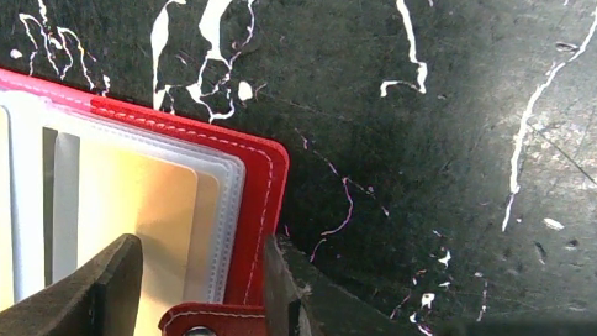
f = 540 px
**Sweeping your eyes across from the left edge, would the card holder at (53, 166) be seen before or after the midpoint?**
Before

**Drag the card holder at (53, 166) horizontally toward the nearest side edge of the frame. Which of its sides is at the front, left or right?**
Left

